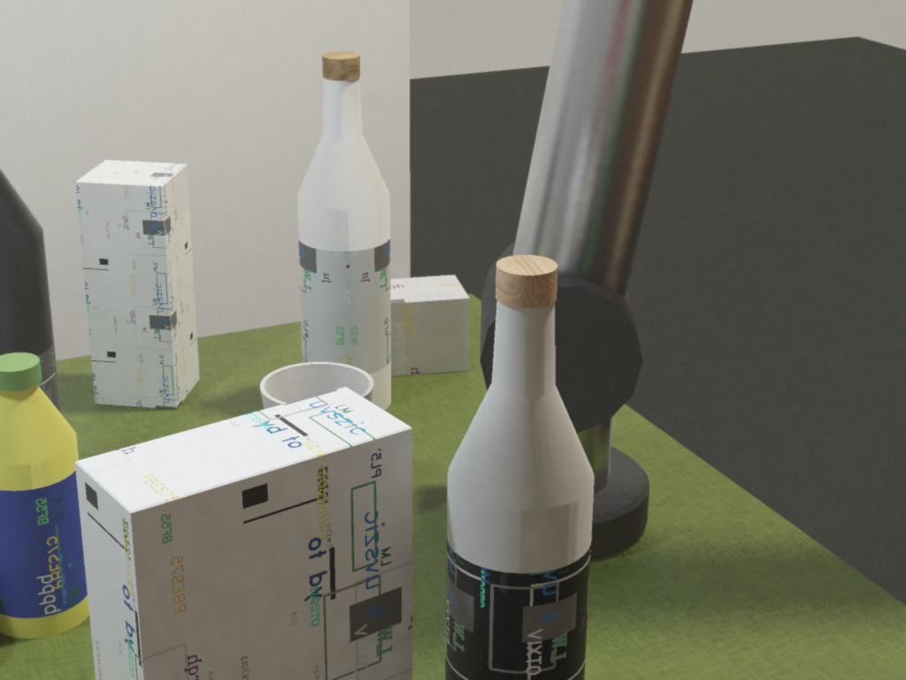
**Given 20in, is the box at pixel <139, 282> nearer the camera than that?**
No.

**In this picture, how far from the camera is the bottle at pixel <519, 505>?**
Close to 29.5in.

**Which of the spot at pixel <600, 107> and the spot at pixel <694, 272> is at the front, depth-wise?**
The spot at pixel <600, 107>, I think.

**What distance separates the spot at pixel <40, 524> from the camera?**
The depth is 37.1in.

